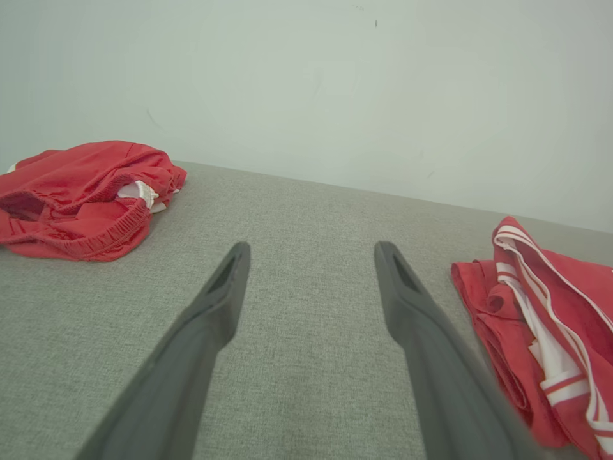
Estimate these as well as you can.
The picture puts point x=424, y=147 at a depth of 62.4 centimetres.
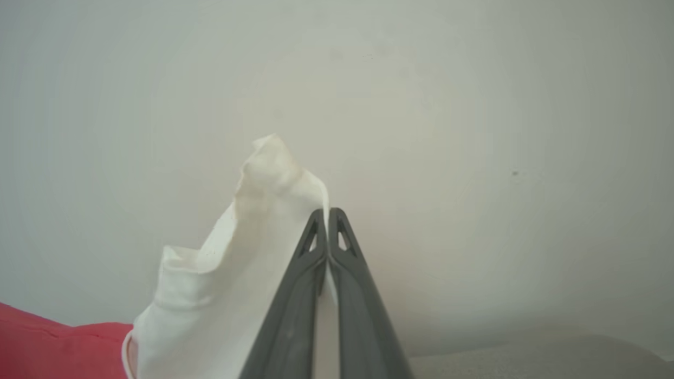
The picture puts point x=561, y=124 at a depth of 34.3 centimetres.
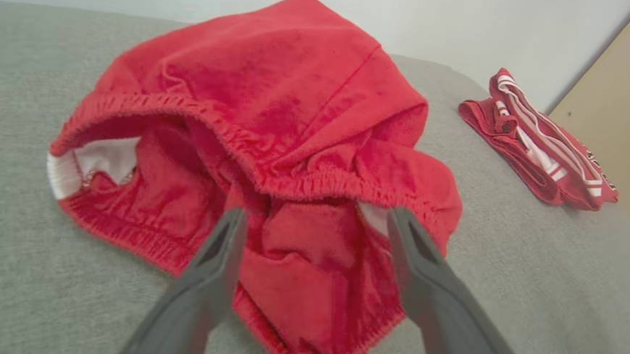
The picture puts point x=333, y=162 at a depth of 16.0 centimetres.
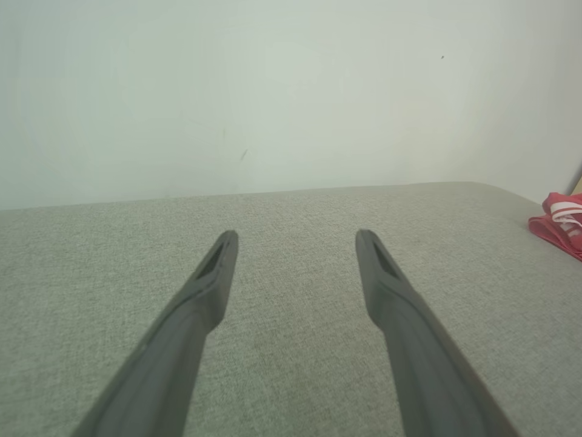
The picture puts point x=11, y=185 at a depth of 37.1 centimetres.
